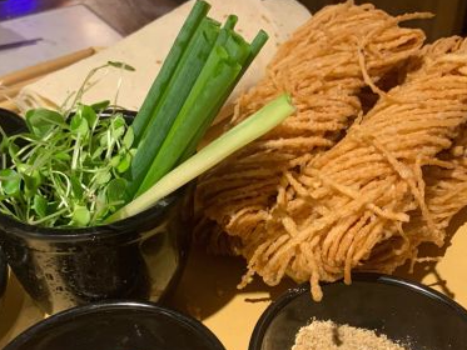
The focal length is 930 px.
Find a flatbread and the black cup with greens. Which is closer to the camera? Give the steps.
Flatbread: pixel (163, 38), depth ≈ 50.9 cm
Black cup with greens: pixel (71, 243), depth ≈ 34.4 cm
Depths: 34.4 < 50.9
Answer: black cup with greens
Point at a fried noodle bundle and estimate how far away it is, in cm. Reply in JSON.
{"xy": [374, 144], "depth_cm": 38.7}
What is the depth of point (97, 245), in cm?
34.7
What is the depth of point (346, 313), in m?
0.38
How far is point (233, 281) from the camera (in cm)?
41.5
